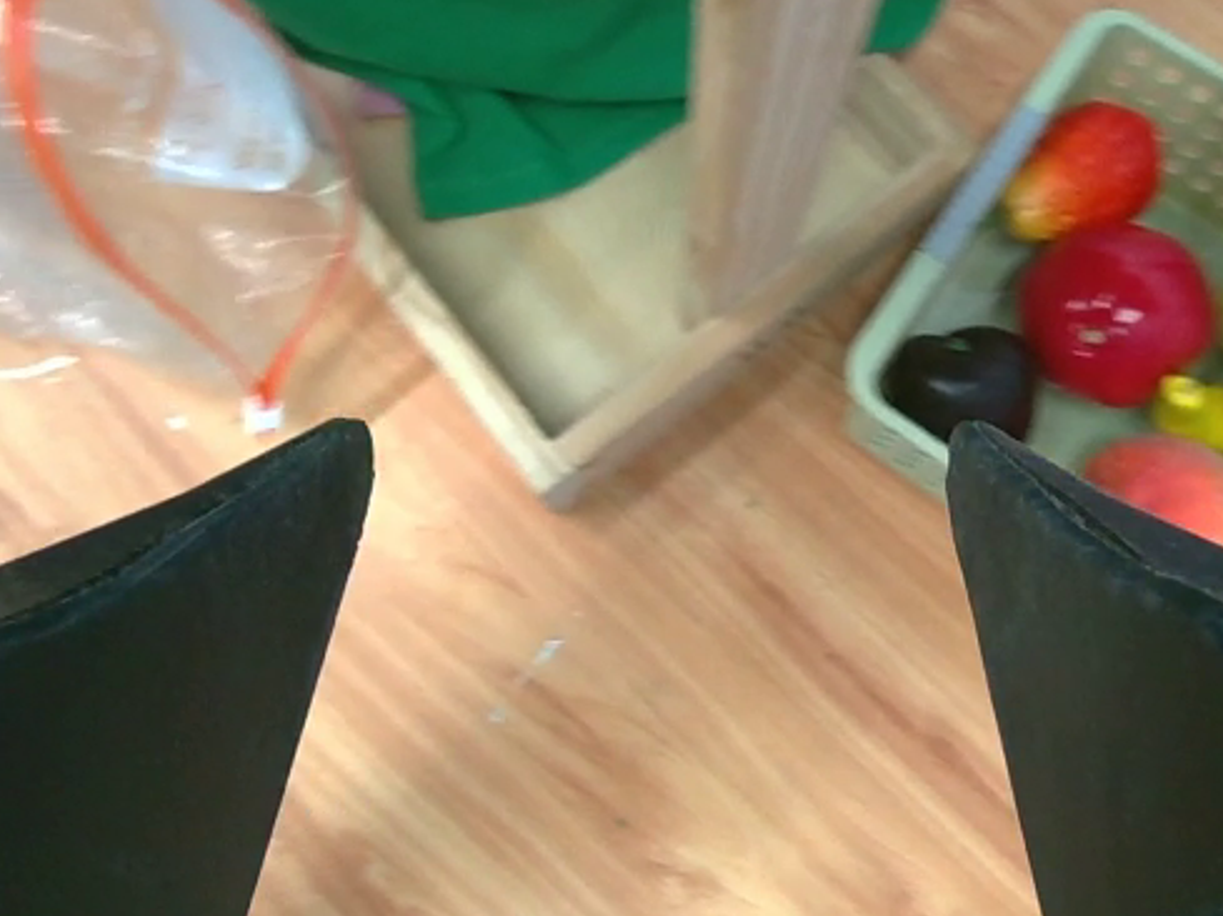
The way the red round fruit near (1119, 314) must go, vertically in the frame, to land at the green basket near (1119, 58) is up.
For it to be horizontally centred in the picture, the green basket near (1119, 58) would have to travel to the left.
